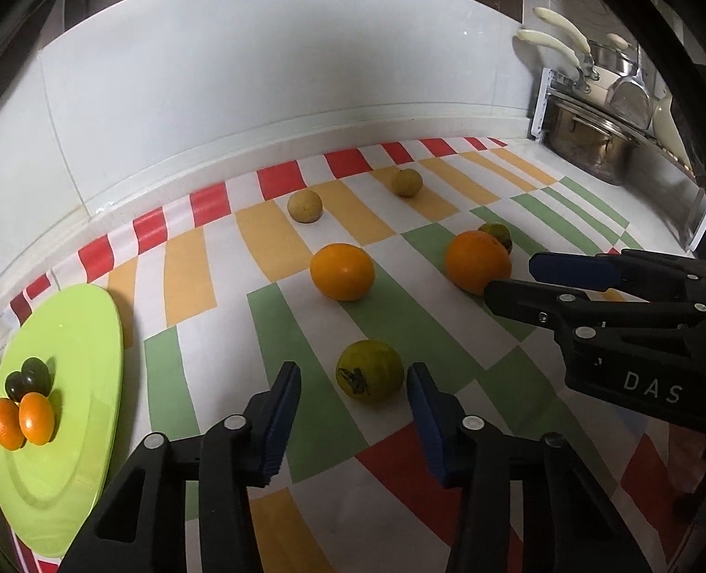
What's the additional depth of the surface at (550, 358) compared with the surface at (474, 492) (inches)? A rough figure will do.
3 in
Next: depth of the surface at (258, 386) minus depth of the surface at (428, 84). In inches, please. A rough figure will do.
-7 in
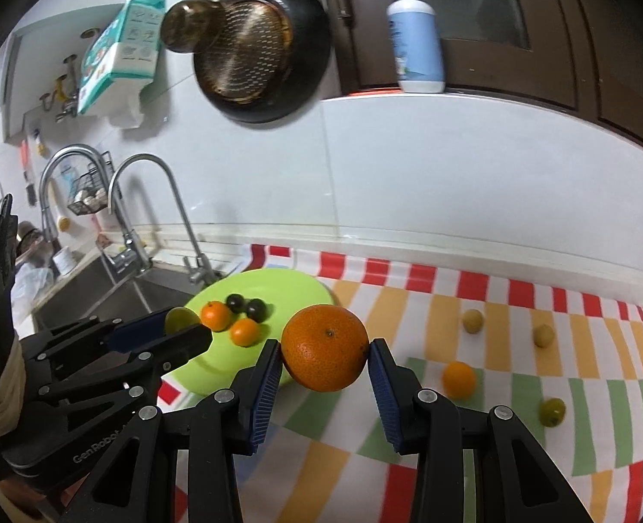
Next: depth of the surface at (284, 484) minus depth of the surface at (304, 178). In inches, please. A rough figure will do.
-9 in
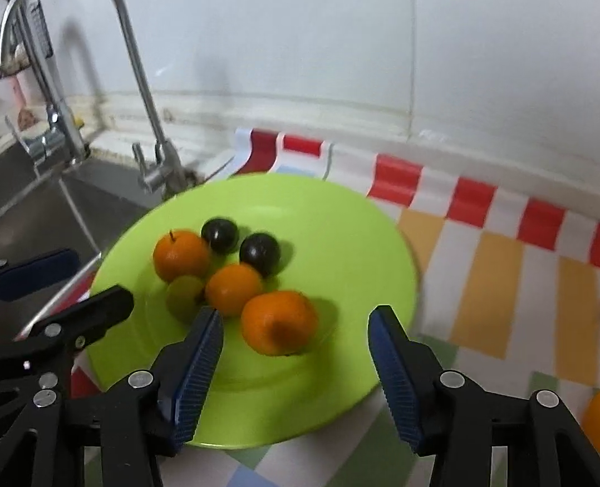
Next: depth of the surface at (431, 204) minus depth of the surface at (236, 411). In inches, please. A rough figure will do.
4 in
